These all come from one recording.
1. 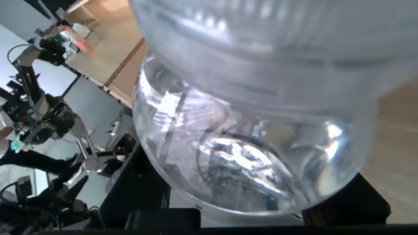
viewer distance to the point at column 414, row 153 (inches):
15.7
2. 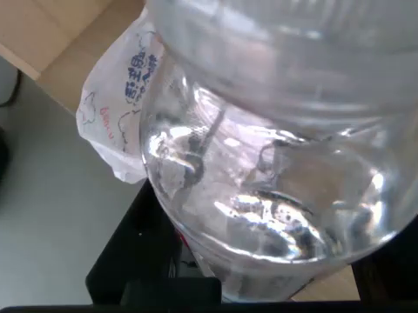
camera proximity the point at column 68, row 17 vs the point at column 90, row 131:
point at column 90, row 131
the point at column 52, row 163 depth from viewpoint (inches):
61.3
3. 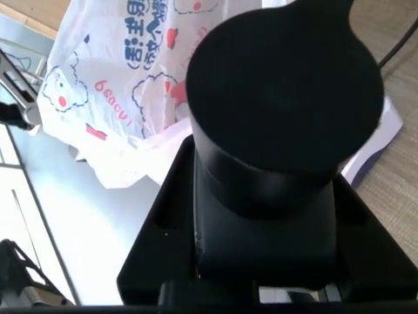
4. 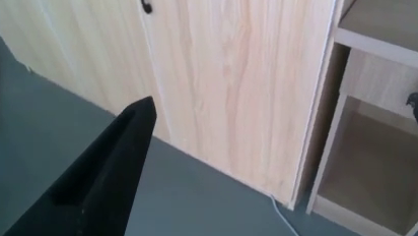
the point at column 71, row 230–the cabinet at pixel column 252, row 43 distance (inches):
24.4
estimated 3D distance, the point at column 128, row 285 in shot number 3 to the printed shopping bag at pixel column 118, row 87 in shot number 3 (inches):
14.1
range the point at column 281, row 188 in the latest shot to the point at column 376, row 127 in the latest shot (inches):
16.6
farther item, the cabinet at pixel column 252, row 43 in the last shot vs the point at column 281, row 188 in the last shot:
point at column 281, row 188 in the last shot
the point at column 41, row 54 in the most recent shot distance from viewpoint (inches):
49.8
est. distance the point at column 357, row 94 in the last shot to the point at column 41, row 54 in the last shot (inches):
43.7
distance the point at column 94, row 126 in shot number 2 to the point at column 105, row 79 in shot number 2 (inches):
3.1
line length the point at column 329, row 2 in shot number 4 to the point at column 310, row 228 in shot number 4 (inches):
29.1
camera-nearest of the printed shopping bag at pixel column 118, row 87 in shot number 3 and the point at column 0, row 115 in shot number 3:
printed shopping bag at pixel column 118, row 87 in shot number 3
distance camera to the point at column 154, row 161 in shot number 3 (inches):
10.5
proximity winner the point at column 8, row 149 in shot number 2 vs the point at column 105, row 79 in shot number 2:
point at column 105, row 79 in shot number 2
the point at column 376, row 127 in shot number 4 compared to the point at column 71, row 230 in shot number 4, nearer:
point at column 71, row 230 in shot number 4
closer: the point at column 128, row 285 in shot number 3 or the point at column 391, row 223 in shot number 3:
point at column 128, row 285 in shot number 3
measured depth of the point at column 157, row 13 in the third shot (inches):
15.3
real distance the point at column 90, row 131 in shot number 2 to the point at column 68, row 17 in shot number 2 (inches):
17.1
